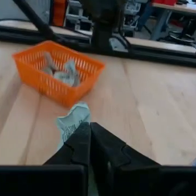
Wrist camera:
The surface at (x=58, y=61) is how far from the camera (centimeters)? Use a full sentence. The surface at (x=58, y=61) sits 39.1 cm from the camera.
At what distance from the camera does the surface at (x=7, y=87) appear (centimeters)? Use a full sentence. Seen from the camera, the surface at (x=7, y=87) lies at a depth of 32.2 cm.
distance from camera to the surface at (x=65, y=87) (centimeters)? Use a full sentence. From the lens, the surface at (x=65, y=87) is about 28.3 cm away.
Looking at this photo, what's the depth of the surface at (x=67, y=21) (centimeters)? Use a full sentence. The surface at (x=67, y=21) appears at a camera distance of 195.3 cm.
Say the depth of the surface at (x=174, y=8). Give it in centimeters. Use a full sentence. Judging by eye, the surface at (x=174, y=8) is 191.4 cm from the camera.
